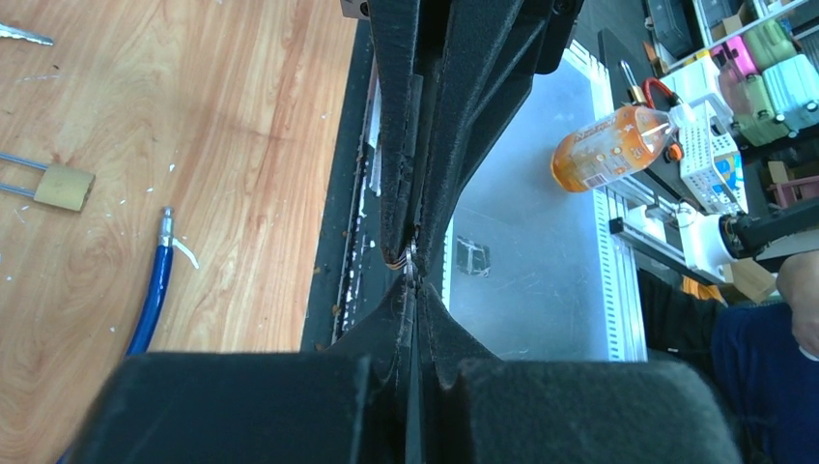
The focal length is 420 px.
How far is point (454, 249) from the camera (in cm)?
51.2
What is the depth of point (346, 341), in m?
0.09
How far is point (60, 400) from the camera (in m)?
0.27
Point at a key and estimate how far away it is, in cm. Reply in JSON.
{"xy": [43, 39], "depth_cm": 31.2}
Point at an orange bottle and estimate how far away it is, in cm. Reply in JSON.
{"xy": [612, 149], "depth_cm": 60.8}
